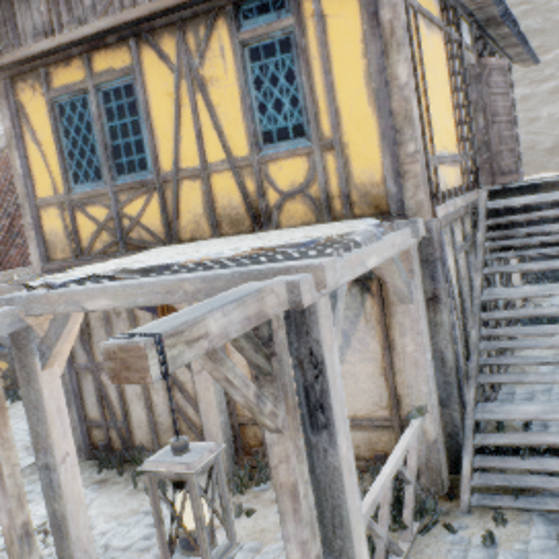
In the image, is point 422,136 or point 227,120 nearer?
point 422,136

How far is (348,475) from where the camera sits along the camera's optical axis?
476 cm

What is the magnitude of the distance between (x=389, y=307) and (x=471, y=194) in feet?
9.90

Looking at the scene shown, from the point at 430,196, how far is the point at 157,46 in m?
3.86

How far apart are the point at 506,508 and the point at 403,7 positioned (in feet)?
17.6

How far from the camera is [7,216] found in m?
14.6

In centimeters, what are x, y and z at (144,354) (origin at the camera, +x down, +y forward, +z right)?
(33, 285, -59)

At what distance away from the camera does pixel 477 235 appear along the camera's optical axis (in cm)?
954

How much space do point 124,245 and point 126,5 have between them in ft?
10.1

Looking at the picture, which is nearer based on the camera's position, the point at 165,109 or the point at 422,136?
the point at 422,136

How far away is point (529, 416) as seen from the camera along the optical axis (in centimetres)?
734

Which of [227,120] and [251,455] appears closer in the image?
[227,120]

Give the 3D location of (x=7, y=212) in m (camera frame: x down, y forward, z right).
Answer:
(-1.53, 14.72, -6.23)

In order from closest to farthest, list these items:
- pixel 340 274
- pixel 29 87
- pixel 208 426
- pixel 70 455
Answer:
pixel 340 274 → pixel 70 455 → pixel 208 426 → pixel 29 87

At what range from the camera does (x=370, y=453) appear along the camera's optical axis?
8066 millimetres

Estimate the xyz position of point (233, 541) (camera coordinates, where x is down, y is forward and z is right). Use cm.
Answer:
(123, 309, -22)

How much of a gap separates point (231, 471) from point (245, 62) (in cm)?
513

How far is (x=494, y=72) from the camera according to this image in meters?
11.8

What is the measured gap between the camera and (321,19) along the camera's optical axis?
7.28 m

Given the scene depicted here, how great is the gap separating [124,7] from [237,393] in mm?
6061

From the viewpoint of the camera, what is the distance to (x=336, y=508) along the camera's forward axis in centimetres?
474

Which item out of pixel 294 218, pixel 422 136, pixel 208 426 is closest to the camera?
pixel 422 136

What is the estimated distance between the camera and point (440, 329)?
7478 mm
